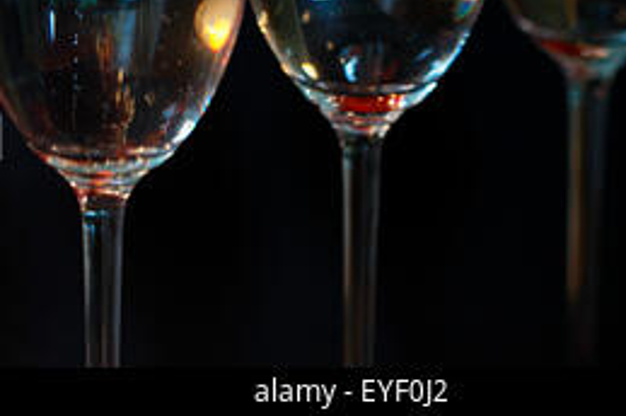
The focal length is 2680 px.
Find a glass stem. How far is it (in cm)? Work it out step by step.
Pixel: (586, 209)
Edges: (581, 364), (588, 73)
Size in the image = √((588 − 581)² + (364 − 73)²) = 291 px
Actual size ≈ 7.8 cm
Depth = focal length × actual size ÷ size in the image = 2680 × 7.8 ÷ 291 = 71.8 cm
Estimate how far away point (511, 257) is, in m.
0.806
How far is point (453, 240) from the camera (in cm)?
79.6
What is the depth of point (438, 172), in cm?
79.5
